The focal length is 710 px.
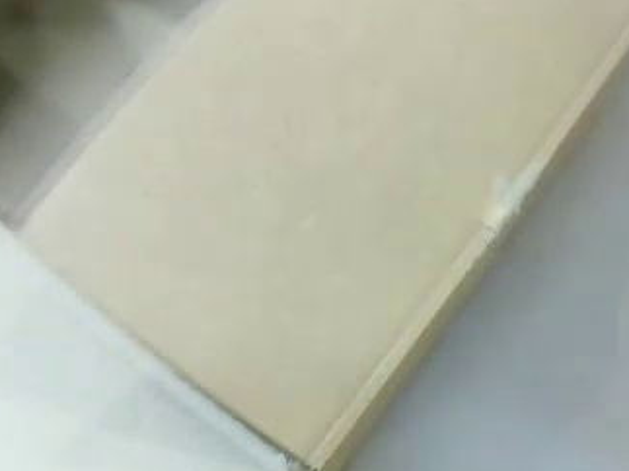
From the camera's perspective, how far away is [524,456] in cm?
29.2

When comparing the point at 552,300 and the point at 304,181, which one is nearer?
the point at 304,181

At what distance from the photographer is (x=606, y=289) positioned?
31.0 cm

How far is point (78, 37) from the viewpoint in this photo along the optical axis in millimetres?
380

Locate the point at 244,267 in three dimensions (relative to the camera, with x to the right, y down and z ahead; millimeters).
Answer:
(-22, 10, 219)

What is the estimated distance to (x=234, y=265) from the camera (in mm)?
218

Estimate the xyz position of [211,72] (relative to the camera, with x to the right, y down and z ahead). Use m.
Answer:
(-0.033, -0.052, 0.220)

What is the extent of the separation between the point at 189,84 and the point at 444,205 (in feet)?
0.31

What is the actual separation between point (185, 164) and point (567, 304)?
0.625 ft

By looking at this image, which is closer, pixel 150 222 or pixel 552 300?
pixel 150 222

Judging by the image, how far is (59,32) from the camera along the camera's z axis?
0.38 meters

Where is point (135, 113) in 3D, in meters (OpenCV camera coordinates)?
(-0.055, -0.038, 0.212)

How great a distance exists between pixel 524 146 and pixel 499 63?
0.108 feet

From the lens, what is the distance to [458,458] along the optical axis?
0.30 m

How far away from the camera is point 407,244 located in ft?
0.78

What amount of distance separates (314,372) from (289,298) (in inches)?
0.98

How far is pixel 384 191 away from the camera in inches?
9.29

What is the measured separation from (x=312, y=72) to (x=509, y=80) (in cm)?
7.7

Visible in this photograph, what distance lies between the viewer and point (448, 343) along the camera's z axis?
1.041 ft
